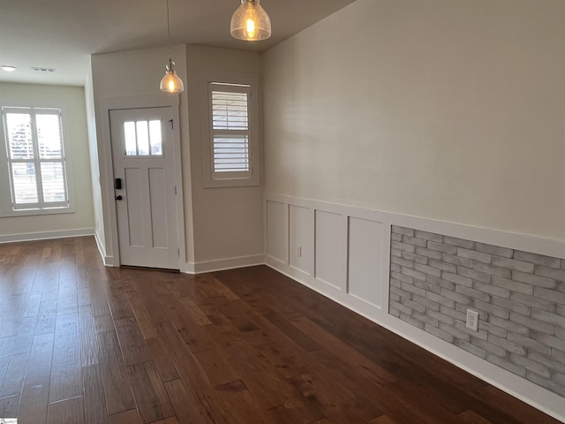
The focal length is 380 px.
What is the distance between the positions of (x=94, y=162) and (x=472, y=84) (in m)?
5.61

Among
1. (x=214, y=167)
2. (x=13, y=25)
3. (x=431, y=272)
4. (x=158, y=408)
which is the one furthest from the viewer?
(x=214, y=167)

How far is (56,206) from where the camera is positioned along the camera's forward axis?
6.97 meters

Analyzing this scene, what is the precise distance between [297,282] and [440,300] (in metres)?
1.94

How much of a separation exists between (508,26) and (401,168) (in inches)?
43.8

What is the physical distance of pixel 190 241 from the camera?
4.73 m

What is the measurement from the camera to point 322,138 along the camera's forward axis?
3.81 meters

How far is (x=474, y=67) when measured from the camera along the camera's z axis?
7.66 feet

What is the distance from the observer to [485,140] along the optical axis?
2.31m

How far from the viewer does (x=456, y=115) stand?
2.47 m

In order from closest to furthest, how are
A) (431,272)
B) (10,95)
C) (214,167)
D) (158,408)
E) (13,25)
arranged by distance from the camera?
(158,408)
(431,272)
(13,25)
(214,167)
(10,95)

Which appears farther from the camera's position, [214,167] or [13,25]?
[214,167]

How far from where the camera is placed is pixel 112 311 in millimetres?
3586

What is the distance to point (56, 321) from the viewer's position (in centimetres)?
337

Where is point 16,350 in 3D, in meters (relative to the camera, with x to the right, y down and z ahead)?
(-2.00, 1.04, 2.87)

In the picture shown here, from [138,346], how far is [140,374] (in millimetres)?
417

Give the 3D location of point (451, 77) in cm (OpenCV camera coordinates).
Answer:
(110, -88, 249)

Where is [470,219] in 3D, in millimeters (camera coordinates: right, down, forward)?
(1199, 48, 2434)

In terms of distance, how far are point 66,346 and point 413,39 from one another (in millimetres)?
3442

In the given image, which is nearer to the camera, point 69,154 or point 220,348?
point 220,348

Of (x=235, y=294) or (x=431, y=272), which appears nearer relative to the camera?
(x=431, y=272)

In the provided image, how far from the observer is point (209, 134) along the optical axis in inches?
183

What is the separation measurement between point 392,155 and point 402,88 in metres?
0.49
